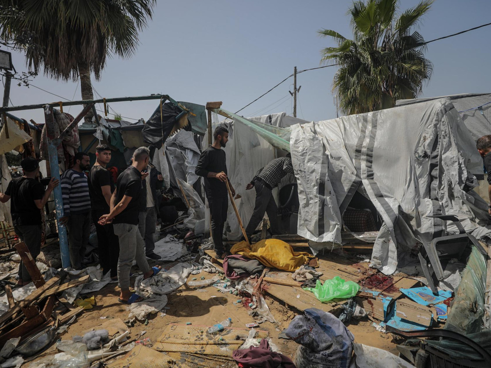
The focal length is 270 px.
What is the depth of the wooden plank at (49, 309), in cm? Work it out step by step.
Edges: (54, 296), (44, 317)
Actual size ≈ 27.6 cm
Size in pixels = √((54 − 44)² + (317 − 296)²) = 23 px
Distance = focal length × actual size ÷ size in pixels = 270 × 27.6 ÷ 23 = 324.0 cm
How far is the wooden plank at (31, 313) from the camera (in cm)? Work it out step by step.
Edges: (24, 314), (38, 308)
Actual size ≈ 16.3 cm
Size in pixels = √((38 − 24)² + (314 − 308)²) = 15 px
Distance = focal length × actual size ÷ size in pixels = 270 × 16.3 ÷ 15 = 293.4 cm
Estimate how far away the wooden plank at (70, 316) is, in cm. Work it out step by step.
Edges: (58, 321), (83, 308)
Actual size ≈ 33.6 cm
Size in pixels = √((83 − 58)² + (321 − 308)²) = 28 px
Distance = focal length × actual size ÷ size in pixels = 270 × 33.6 ÷ 28 = 324.0 cm
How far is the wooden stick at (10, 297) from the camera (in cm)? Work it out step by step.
Edges: (6, 284), (12, 307)
Actual size ≈ 26.2 cm
Size in pixels = √((12 − 6)² + (307 − 284)²) = 24 px
Distance = focal length × actual size ÷ size in pixels = 270 × 26.2 ÷ 24 = 294.8 cm
